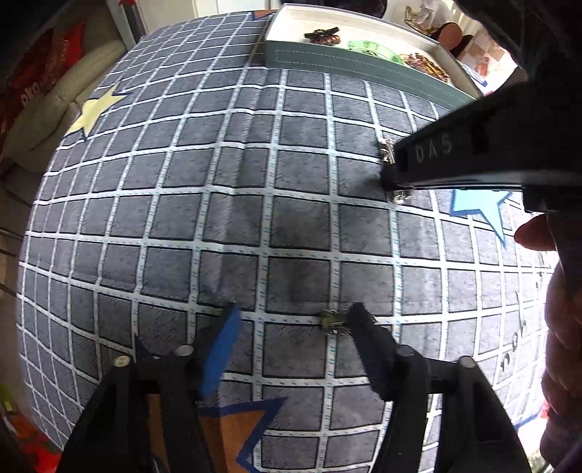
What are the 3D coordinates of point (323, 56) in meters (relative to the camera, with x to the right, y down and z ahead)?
(0.031, -0.193, 0.162)

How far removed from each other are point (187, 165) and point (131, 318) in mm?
118

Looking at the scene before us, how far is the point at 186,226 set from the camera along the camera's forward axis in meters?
0.135

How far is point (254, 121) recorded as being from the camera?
0.160m

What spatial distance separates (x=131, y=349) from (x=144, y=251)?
70 millimetres

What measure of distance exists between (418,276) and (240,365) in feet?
0.425

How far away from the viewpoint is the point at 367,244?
0.460 feet

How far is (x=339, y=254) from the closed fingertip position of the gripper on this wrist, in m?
0.043

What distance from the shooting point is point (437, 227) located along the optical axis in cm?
14.7

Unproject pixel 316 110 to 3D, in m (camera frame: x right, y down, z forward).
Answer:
(0.020, -0.120, 0.167)

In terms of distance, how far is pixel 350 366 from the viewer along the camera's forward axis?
0.121 m

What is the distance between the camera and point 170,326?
12.0cm

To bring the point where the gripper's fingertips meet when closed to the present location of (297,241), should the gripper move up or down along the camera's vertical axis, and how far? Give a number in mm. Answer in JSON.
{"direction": "up", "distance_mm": 39}

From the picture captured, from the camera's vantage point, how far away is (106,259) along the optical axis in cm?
12.6

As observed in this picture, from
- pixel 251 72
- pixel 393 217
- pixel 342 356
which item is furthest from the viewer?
pixel 251 72

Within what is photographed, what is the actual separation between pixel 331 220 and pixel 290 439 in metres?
0.148

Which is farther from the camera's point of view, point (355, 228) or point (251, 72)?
point (251, 72)

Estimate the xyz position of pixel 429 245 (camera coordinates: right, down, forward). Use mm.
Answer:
(100, -3, 143)

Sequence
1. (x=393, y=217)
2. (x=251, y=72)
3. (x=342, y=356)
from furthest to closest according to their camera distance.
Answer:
(x=251, y=72) → (x=393, y=217) → (x=342, y=356)

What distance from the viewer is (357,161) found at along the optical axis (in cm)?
15.6

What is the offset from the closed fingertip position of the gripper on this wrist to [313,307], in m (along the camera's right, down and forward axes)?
(0.012, 0.000, -0.002)

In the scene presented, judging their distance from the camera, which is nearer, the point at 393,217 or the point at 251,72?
the point at 393,217

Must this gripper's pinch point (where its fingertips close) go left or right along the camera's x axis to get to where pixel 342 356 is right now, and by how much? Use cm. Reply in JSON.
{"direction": "right", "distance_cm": 3.0}

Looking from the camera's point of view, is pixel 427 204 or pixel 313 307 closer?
pixel 313 307

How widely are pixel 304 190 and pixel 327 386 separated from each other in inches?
5.00

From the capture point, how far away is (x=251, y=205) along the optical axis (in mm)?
142

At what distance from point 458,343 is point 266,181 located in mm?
189
